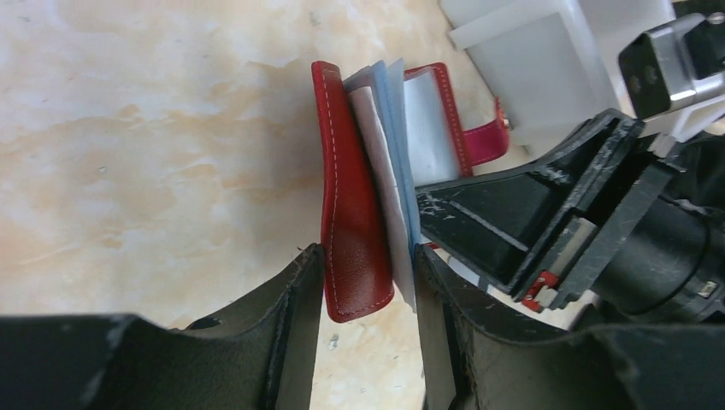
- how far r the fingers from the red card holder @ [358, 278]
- 1.1 cm.
